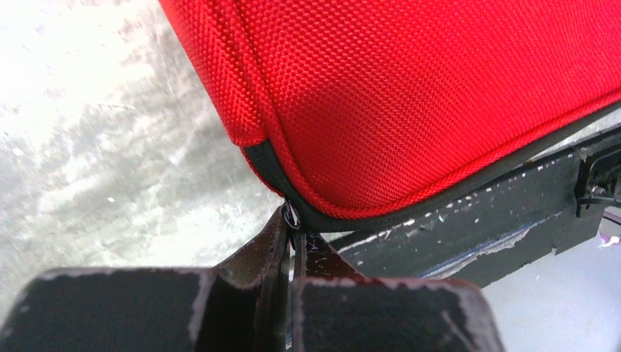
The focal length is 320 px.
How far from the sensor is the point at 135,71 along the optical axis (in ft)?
0.501

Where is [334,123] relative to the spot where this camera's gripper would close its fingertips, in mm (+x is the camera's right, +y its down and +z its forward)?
(15, -36, -40)

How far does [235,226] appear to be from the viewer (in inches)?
7.93

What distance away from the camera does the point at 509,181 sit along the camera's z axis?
0.278m

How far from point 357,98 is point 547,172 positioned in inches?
10.90

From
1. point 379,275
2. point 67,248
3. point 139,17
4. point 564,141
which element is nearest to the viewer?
point 139,17

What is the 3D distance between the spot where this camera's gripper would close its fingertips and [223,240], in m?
0.075

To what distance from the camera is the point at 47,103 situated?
0.476 ft

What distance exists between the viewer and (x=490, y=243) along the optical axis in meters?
0.297

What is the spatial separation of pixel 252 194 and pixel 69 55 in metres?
0.113

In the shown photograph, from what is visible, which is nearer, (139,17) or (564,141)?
(139,17)

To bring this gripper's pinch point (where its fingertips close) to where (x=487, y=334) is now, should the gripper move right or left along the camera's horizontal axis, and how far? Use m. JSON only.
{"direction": "right", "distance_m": 0.024}

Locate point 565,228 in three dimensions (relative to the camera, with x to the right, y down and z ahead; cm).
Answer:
(27.3, 5.4, 33.3)

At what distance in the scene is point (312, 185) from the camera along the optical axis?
0.371ft

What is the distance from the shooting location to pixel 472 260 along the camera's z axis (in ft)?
0.963

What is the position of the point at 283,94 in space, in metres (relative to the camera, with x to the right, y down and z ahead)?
(-0.008, -0.027, 0.100)

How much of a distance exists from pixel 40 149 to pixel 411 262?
0.262 meters

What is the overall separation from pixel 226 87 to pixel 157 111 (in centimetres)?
8.6

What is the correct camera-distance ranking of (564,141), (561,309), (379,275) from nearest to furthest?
(379,275), (564,141), (561,309)

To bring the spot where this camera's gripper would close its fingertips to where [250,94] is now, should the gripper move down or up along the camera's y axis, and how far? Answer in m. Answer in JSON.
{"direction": "up", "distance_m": 0.043}

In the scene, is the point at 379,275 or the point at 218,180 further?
the point at 379,275

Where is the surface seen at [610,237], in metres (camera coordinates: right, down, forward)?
(0.362, 0.071, 0.376)

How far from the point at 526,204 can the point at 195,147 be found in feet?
0.984

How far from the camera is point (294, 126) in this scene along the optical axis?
104 millimetres

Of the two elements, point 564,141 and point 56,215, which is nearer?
point 56,215

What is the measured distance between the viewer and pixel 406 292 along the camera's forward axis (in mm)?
33

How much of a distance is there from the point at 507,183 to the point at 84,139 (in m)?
0.315
